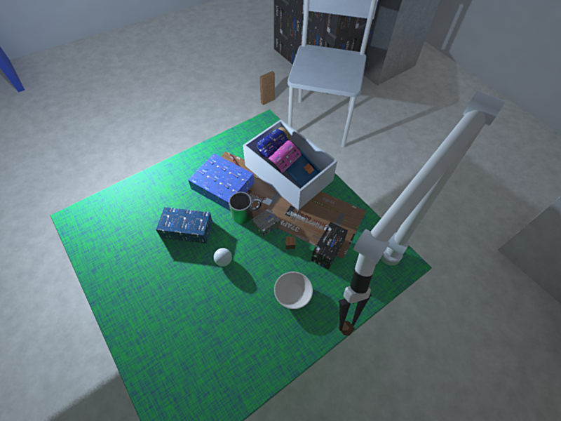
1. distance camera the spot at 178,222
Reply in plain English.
The camera is 4.0 ft from the spot at 178,222.
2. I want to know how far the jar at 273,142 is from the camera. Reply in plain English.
Roughly 4.3 ft from the viewpoint.
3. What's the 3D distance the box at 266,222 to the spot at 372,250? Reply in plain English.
About 1.8 ft, straight-line.
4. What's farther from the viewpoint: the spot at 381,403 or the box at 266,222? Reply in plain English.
My answer is the spot at 381,403.
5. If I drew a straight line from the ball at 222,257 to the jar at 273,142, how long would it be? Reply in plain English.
Just about 1.5 ft.
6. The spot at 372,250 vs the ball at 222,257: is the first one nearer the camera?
Yes.
